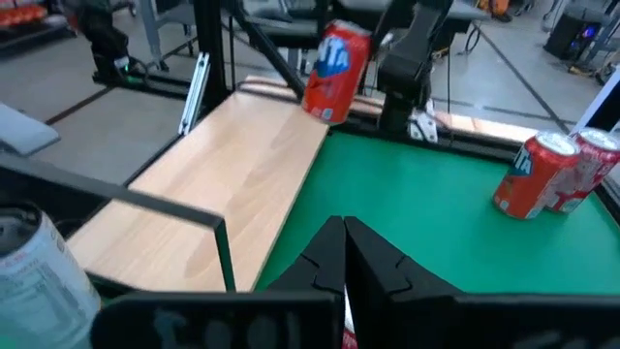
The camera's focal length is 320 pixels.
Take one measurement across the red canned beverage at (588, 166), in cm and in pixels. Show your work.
Physical size: about 12.1 cm
Opposite edges: (573, 209), (602, 131)
Apparent size = sqrt((602 - 573)^2 + (209 - 131)^2) = 83 px
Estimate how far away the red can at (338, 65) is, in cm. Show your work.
Physical size: about 12.4 cm
Opposite edges: (319, 118), (353, 24)
Apparent size = sqrt((353 - 319)^2 + (118 - 24)^2) = 100 px
Depth = focal length * physical size / apparent size = 320 * 12.4 / 100 = 39.7 cm
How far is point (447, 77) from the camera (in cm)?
329.1
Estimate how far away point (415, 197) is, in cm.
48.9
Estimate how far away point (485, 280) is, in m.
0.38
